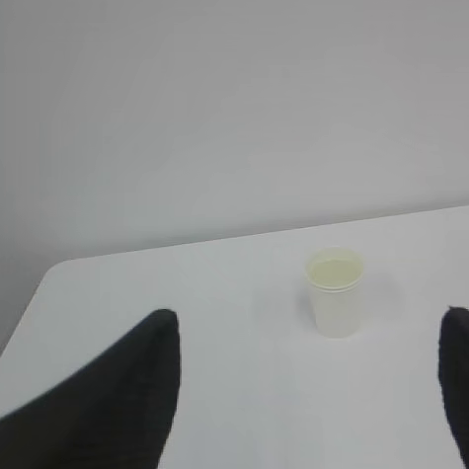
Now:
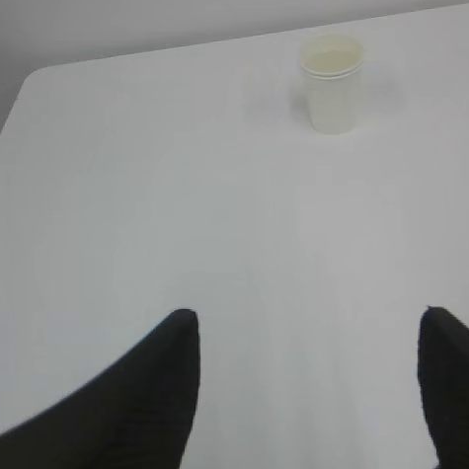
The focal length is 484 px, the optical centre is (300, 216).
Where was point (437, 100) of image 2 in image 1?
[435, 305]
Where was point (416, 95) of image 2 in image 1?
[414, 299]
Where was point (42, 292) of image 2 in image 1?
out of view
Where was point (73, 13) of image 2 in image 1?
[100, 214]
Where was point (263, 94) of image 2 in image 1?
[269, 293]
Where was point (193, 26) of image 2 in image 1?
[207, 224]
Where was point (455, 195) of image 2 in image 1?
hidden
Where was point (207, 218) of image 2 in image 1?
[210, 434]
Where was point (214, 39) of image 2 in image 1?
[226, 235]
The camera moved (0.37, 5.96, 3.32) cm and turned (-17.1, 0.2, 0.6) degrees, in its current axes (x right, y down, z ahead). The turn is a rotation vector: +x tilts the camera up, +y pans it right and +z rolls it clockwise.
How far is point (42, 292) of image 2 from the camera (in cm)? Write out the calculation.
Same point in image 1: out of view, so can't triangulate
Estimated depth ~ 42.8 cm
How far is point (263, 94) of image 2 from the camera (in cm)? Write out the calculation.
Same point in image 1: (269, 293)
Lens distortion: small
Corrected for the turn = (269, 293) rotated by (17.1, -0.2, -0.6) degrees = (267, 148)
Parallax in y = 148 - 94 = 54 px
Pixels from centre = 148 - 216 = -68 px
Depth = (focal length * move down - pixels from centre * move ahead) / parallax = (484 * 5.96 - (-68) * 3.32) / 54 = (2884.64 - (-225.76)) / 54 = 3110.4 / 54 = 57.6 cm
